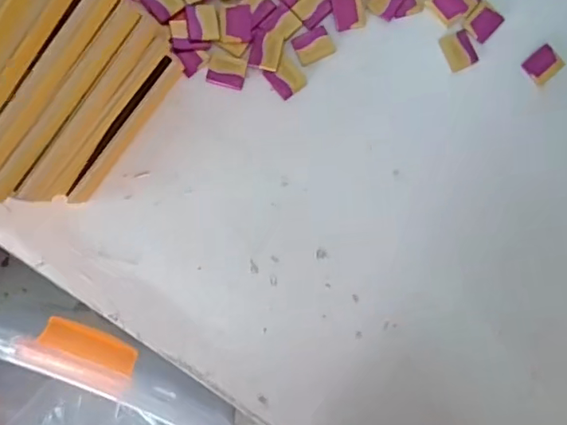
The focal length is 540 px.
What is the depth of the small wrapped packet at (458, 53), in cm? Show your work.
Opposite edges: (449, 32), (465, 69)
Physical size ≈ 4.4 cm
Apparent size = √((465 − 449)² + (69 − 32)²) = 40 px
Depth = focal length × physical size / apparent size = 540 × 4.4 / 40 = 59.4 cm
